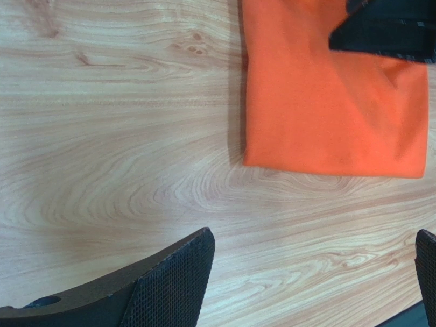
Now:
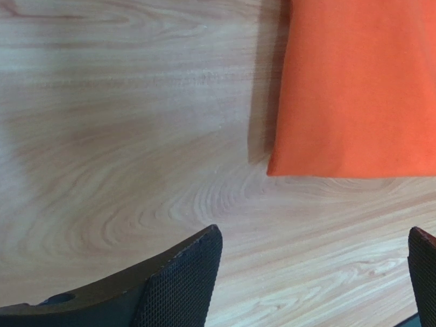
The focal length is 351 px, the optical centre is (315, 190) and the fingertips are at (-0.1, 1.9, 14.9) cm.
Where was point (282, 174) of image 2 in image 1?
[253, 164]
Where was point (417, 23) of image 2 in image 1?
[336, 66]
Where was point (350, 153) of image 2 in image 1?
[303, 150]
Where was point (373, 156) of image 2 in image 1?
[322, 154]
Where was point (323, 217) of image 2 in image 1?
[294, 209]
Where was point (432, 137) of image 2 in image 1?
[365, 142]
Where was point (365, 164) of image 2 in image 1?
[317, 160]
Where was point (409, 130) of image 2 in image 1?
[346, 137]
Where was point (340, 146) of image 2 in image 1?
[295, 144]
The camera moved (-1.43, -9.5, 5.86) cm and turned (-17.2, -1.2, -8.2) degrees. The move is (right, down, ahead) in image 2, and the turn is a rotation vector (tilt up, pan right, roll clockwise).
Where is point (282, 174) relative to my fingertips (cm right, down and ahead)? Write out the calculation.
Same point in image 1: (253, 164)
Lens distortion: small
Without the rotation = (253, 164) rotated by (17.2, 1.2, 8.2) degrees = (269, 44)
Disparity in y = 44 - 174 = -130 px
Pixels from centre = 44 - 190 = -146 px
Depth = (focal length × move down - pixels from centre × move ahead) / disparity = (351 × (-9.5) - (-146) × 5.86) / (-130) = (-3334.5 - (-855.56)) / (-130) = -2478.94 / (-130) = 19.1 cm
Right of the camera = (x - centre x) × depth / focal length = (282 - 315) × 19.1 / 351 = -1.8 cm
Down from the camera = (y - centre y) × depth / focal length = (174 - 190) × 19.1 / 351 = -0.9 cm
From the fingertips = (right, down, depth) - fingertips = (-1.8, -0.9, 19.1) - (-0.1, 1.9, 14.9) = (-1.7, -2.8, 4.2) cm
Is that point where the fingertips would close? no
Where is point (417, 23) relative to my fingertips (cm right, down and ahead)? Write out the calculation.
Same point in image 1: (336, 66)
Lens distortion: small
Without the rotation = (336, 66) rotated by (17.2, 1.2, 8.2) degrees = (377, -65)
Disparity in y = -65 - 23 = -88 px
Pixels from centre = -65 - 190 = -255 px
Depth = (focal length × move down - pixels from centre × move ahead) / disparity = (351 × (-9.5) - (-255) × 5.86) / (-88) = (-3334.5 - (-1494.3)) / (-88) = -1840.2 / (-88) = 20.9 cm
Right of the camera = (x - centre x) × depth / focal length = (417 - 315) × 20.9 / 351 = 6.1 cm
Down from the camera = (y - centre y) × depth / focal length = (23 - 190) × 20.9 / 351 = -9.9 cm
From the fingertips = (right, down, depth) - fingertips = (6.1, -9.9, 20.9) - (-0.1, 1.9, 14.9) = (6.2, -11.8, 6.0) cm
Is that point where the fingertips would close? no
